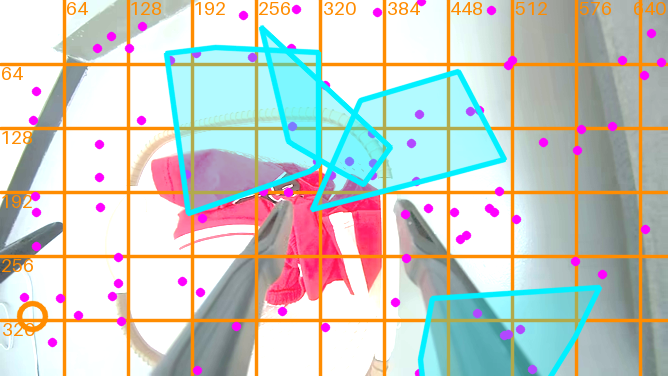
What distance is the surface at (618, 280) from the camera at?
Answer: 0.208m
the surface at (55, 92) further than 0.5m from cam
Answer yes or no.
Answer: yes
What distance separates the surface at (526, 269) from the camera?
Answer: 0.238m
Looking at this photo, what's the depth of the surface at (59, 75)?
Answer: 0.613m
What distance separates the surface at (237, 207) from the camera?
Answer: 0.282m
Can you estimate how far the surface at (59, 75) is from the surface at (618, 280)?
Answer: 1.095m
